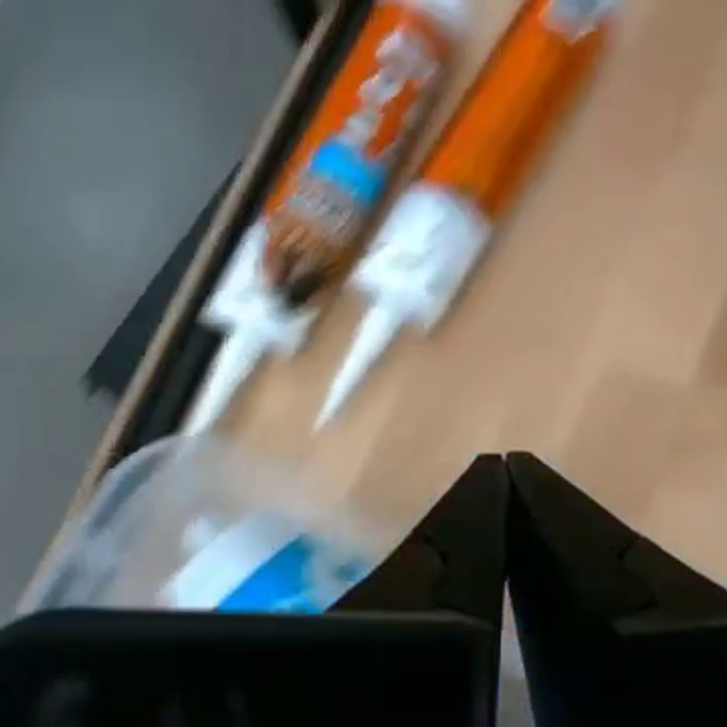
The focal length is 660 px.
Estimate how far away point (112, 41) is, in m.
1.386
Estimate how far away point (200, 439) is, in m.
0.342
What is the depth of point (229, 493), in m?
0.337
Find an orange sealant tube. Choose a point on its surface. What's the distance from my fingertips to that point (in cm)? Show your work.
Where the fingertips would meet: pixel (502, 483), depth ≈ 11.0 cm
Orange sealant tube: pixel (429, 243), depth ≈ 31.4 cm
Forward = object depth − fingertip depth = 31.4 − 11.0 = 20.4 cm
Right of the fingertips ≈ -1.6 cm
Down from the fingertips ≈ -8.0 cm
Total distance = √(forward² + right² + down²) = √(20.4² + (-1.6)² + (-8.0)²) = 22.0 cm
